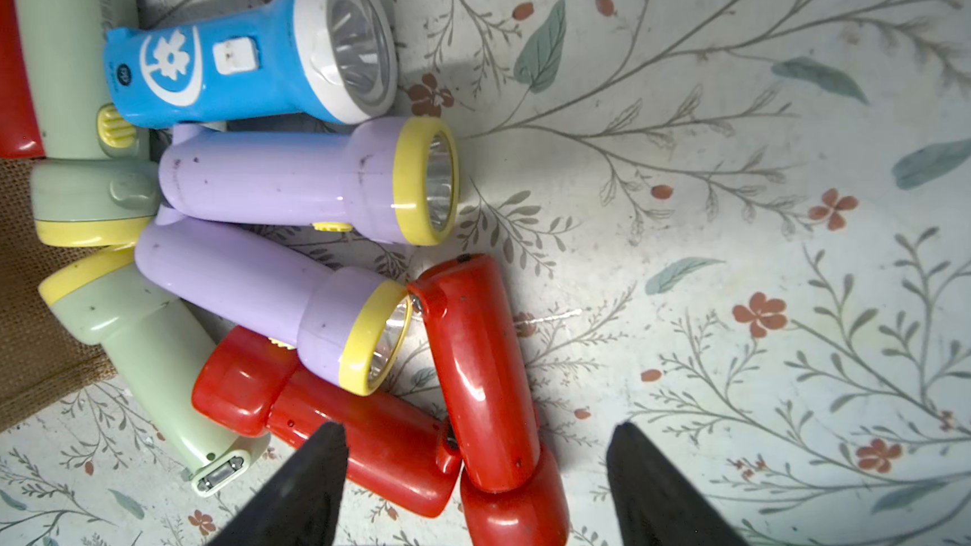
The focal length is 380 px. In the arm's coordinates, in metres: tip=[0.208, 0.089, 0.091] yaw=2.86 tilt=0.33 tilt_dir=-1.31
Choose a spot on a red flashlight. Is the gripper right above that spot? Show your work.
Red flashlight: at (473, 360)
Spot straight below the gripper: (509, 337)
Gap right in the image ≈ -0.013 m
Gap up in the image ≈ -0.006 m
Image right, in the arm's axes = (cos(yaw), sin(yaw)) = (cos(2.86), sin(2.86)) = (-0.961, 0.278)
Image up, in the arm's axes = (-sin(yaw), cos(yaw)) = (-0.278, -0.961)
Move = gap right × image right + gap up × image up = -0.013 × (-0.961, 0.278) + (-0.006) × (-0.278, -0.961) = (0.014, 0.002) m
New position = tip + move = (0.208, 0.089) + (0.014, 0.002) = (0.222, 0.091) m
Length of the move = √(0.014² + 0.002²) = 0.014 m
Lined up (within 0.02 m)? 0.014 < 0.02, so yes
